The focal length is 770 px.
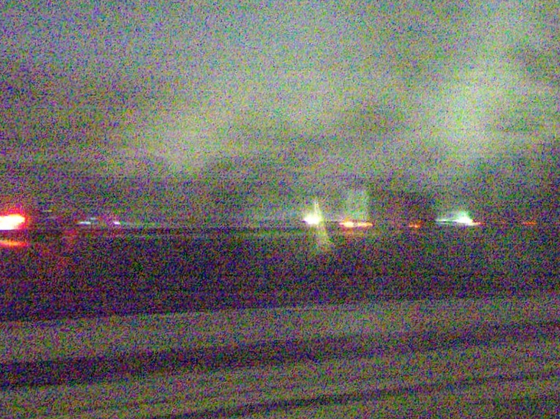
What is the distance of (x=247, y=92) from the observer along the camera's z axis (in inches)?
555

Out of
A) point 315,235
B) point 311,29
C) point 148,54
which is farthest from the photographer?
point 315,235

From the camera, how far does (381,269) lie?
33.9 feet

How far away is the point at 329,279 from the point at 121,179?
3411 mm

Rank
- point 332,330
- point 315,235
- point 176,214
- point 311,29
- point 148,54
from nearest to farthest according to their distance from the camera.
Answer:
point 332,330 < point 148,54 < point 311,29 < point 176,214 < point 315,235

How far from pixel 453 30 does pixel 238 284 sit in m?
4.68

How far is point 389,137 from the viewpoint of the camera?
10087 millimetres

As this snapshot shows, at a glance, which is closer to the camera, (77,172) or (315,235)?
(77,172)

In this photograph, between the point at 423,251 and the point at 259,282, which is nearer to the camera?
the point at 423,251

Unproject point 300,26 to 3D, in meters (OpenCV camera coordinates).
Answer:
(0.28, -2.21, 9.71)

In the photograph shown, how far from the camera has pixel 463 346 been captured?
343 inches

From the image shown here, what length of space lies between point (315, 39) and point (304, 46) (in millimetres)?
176

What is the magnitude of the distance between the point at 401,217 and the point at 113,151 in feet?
13.2

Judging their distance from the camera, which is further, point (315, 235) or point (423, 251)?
point (315, 235)

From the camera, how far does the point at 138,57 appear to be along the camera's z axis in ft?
29.7

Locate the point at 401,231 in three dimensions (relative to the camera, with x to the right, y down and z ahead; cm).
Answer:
(158, 27, 990)

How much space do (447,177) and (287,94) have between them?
21.1 ft

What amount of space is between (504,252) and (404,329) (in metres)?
7.22

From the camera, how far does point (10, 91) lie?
7.80 m

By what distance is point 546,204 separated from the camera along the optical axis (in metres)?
11.9

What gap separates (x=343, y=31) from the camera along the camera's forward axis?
9.80m

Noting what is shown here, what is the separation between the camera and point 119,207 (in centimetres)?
1150

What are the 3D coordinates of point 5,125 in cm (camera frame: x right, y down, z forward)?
(-252, -76, 793)
